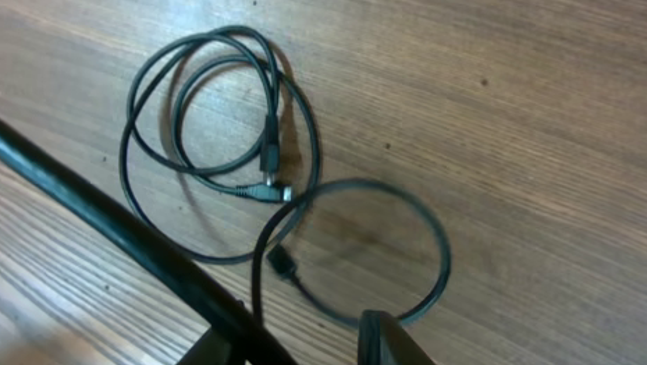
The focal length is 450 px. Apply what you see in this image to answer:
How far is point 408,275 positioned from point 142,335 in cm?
22.3

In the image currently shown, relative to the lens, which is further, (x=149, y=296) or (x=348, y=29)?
(x=149, y=296)

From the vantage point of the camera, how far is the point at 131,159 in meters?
0.38

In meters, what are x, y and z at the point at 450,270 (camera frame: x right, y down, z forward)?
(0.086, 0.060, 0.313)

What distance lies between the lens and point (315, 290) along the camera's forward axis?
1.102ft

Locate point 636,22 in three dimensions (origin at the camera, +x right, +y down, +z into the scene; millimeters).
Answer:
(201, -102, 290)

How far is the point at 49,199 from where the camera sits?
1.304ft

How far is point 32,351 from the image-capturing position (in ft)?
1.30

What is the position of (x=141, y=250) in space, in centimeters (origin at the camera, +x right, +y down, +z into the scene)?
(-3.3, 1.2, 8.1)

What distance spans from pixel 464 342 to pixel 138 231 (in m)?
0.28

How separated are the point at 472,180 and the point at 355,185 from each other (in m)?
0.08

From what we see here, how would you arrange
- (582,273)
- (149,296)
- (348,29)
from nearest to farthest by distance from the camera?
(582,273) → (348,29) → (149,296)

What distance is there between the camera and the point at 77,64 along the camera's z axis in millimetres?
395

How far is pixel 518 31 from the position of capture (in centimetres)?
30.7

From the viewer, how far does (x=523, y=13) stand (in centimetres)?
30.6

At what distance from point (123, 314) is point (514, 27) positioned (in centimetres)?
37.5

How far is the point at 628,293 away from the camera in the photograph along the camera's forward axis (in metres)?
0.29

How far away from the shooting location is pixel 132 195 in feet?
1.23

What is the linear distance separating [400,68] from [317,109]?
2.63 inches

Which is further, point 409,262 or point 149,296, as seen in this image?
point 149,296

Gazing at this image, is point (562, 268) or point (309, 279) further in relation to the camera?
point (309, 279)

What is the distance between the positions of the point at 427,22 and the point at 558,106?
0.345 feet

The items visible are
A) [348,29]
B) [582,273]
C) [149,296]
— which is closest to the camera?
[582,273]
